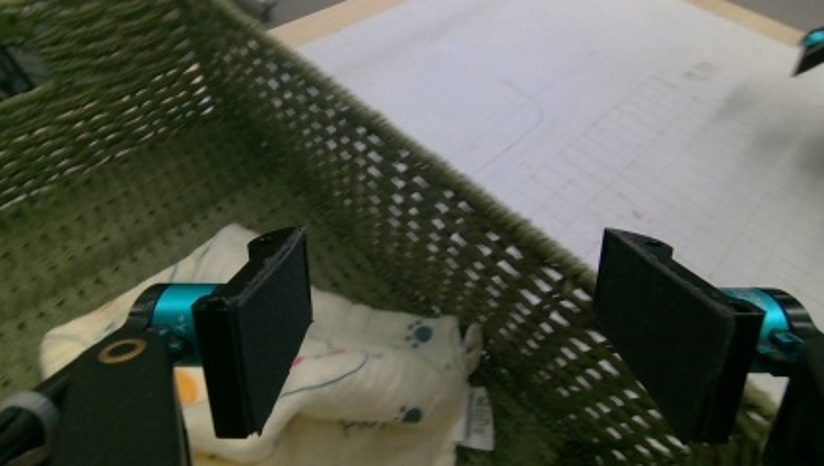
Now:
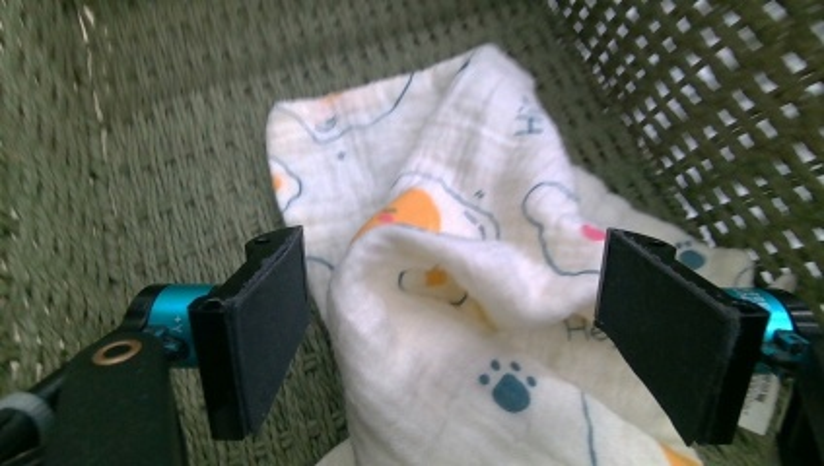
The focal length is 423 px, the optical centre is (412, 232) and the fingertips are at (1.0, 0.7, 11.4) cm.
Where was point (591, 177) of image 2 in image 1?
[336, 297]
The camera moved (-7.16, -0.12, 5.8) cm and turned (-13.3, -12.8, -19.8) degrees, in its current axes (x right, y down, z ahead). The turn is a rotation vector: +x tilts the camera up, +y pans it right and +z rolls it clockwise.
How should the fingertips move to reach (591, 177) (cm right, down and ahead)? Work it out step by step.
Same point in image 1: (336, 297)
Lens distortion: small
With the camera's turn undone = (336, 297) rotated by (13.3, 12.8, 19.8) degrees = (430, 187)
Disparity in x = 430 - 591 = -161 px
Pixels from centre = 430 - 412 = 18 px
Depth = (focal length * move right - pixels from centre * move ahead) / disparity = (423 * (-7.16) - 18 * 5.8) / (-161) = (-3028.68 - 104.4) / (-161) = -3133.08 / (-161) = 19.5 cm
Right of the camera = (x - centre x) * depth / focal length = (591 - 412) * 19.5 / 423 = 8.3 cm
Down from the camera = (y - centre y) * depth / focal length = (177 - 232) * 19.5 / 423 = -2.5 cm
From the fingertips = (right, down, depth) - fingertips = (8.3, -2.5, 19.5) - (1.0, 0.7, 11.4) = (7.3, -3.2, 8.1) cm
Is that point where the fingertips would close? no
